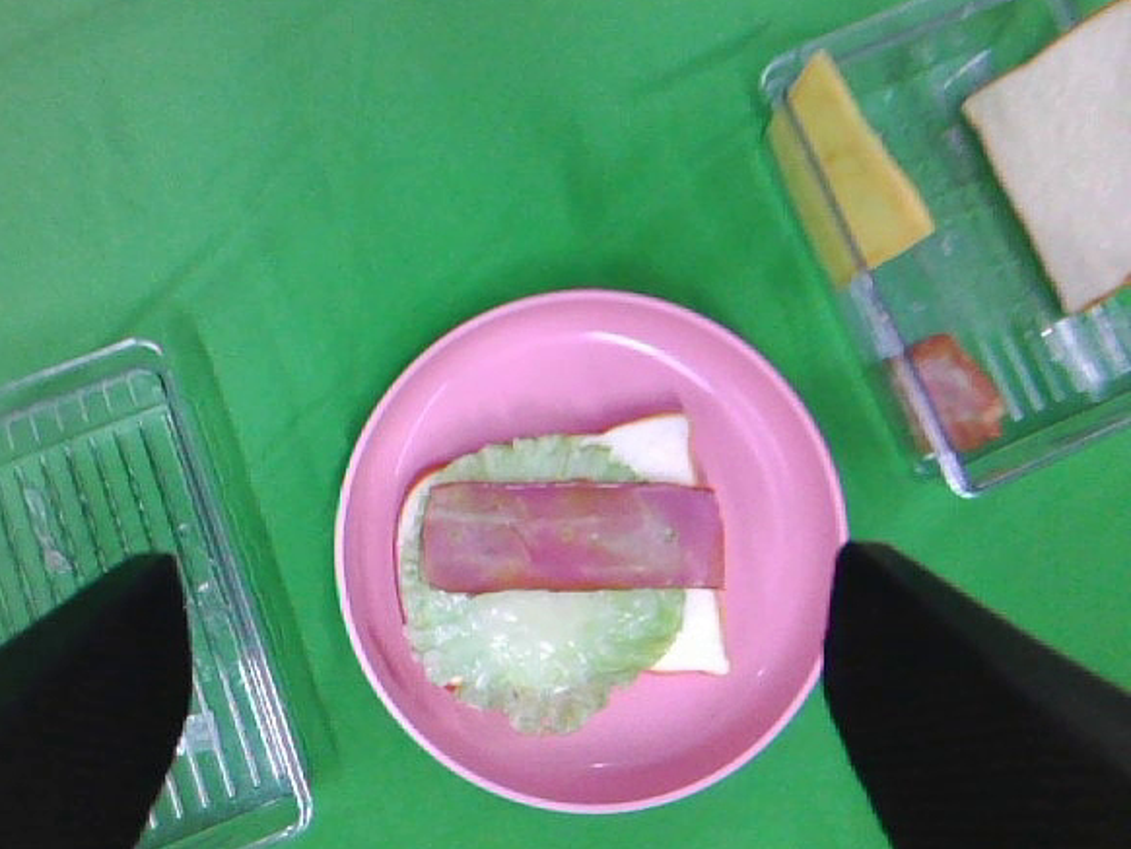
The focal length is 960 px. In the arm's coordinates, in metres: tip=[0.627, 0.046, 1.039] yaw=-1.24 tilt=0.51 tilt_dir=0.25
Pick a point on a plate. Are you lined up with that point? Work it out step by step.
Plate: at (580, 358)
Spot straight below the gripper: (458, 541)
Offset right in the image: about 0.053 m
Offset up in the image: about 0.080 m
Image right, in the arm's axes = (cos(yaw), sin(yaw)) = (cos(-1.24), sin(-1.24)) = (0.325, -0.946)
Image up, in the arm's axes = (-sin(yaw), cos(yaw)) = (0.946, 0.325)
Move = offset right * image right + offset up * image up = 0.053 * (0.325, -0.946) + 0.080 * (0.946, 0.325) = (0.093, -0.024) m
New position = tip + move = (0.627, 0.046) + (0.093, -0.024) = (0.720, 0.022) m
Length of the move = sqrt(0.093^2 + (-0.024)^2) = 0.096 m
Lined up (within 0.02 m)? 0.096 >= 0.02, so no
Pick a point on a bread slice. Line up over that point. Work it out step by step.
Bread slice: at (1050, 123)
Spot straight below the gripper: (458, 541)
Offset right in the image: about 0.248 m
Offset up in the image: about 0.180 m
Image right, in the arm's axes = (cos(yaw), sin(yaw)) = (cos(-1.24), sin(-1.24)) = (0.325, -0.946)
Image up, in the arm's axes = (-sin(yaw), cos(yaw)) = (0.946, 0.325)
Move = offset right * image right + offset up * image up = 0.248 * (0.325, -0.946) + 0.180 * (0.946, 0.325) = (0.251, -0.176) m
New position = tip + move = (0.627, 0.046) + (0.251, -0.176) = (0.878, -0.130) m
Length of the move = sqrt(0.251^2 + (-0.176)^2) = 0.307 m
Lined up before moving (within 0.02 m)? 0.307 >= 0.02, so no
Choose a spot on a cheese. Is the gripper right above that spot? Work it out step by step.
Cheese: at (830, 142)
Spot straight below the gripper: (458, 541)
Offset right in the image: about 0.145 m
Offset up in the image: about 0.161 m
Image right, in the arm's axes = (cos(yaw), sin(yaw)) = (cos(-1.24), sin(-1.24)) = (0.325, -0.946)
Image up, in the arm's axes = (-sin(yaw), cos(yaw)) = (0.946, 0.325)
Move = offset right * image right + offset up * image up = 0.145 * (0.325, -0.946) + 0.161 * (0.946, 0.325) = (0.199, -0.085) m
New position = tip + move = (0.627, 0.046) + (0.199, -0.085) = (0.826, -0.039) m
Length of the move = sqrt(0.199^2 + (-0.085)^2) = 0.216 m
Lined up (within 0.02 m)? 0.216 >= 0.02, so no
